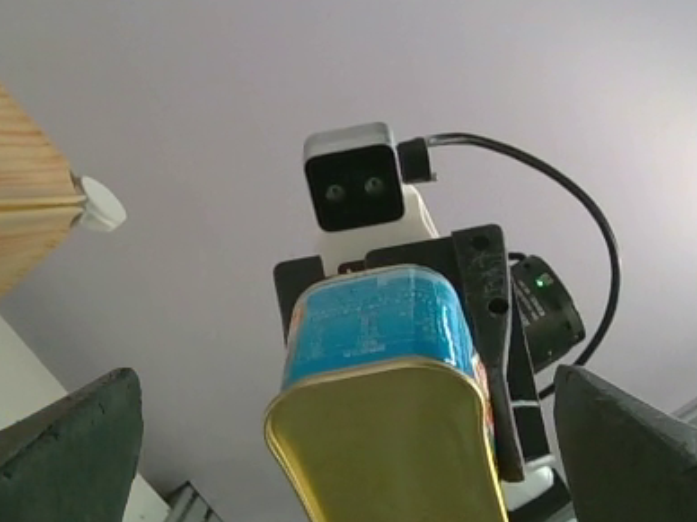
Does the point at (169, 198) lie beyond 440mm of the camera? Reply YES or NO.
YES.

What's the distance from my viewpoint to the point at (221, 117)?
Its depth is about 82.5cm.

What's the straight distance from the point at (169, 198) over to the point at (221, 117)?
About 11.4cm, straight-line.

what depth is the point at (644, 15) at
The depth is 78.5cm.

